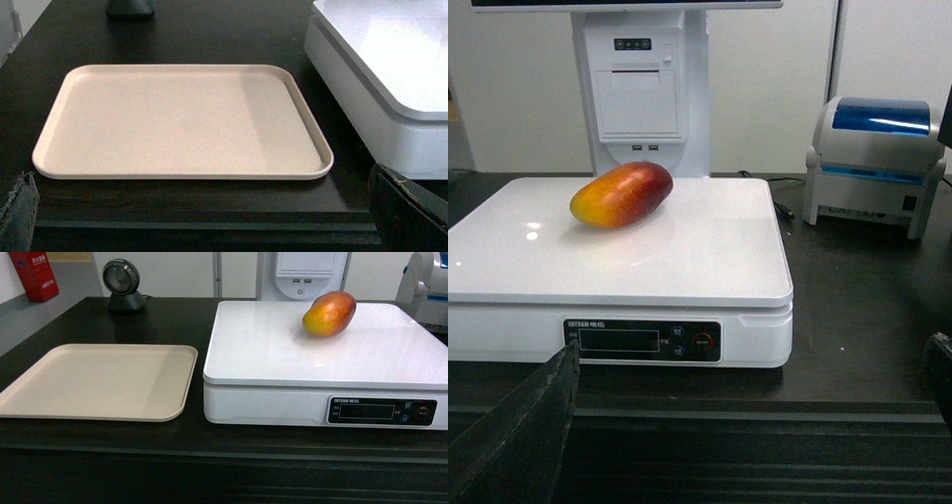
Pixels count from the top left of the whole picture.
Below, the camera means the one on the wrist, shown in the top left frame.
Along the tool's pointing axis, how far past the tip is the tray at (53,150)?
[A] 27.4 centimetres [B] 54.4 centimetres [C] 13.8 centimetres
[A]
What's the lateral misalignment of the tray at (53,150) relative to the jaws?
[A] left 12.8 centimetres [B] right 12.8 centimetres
[A]
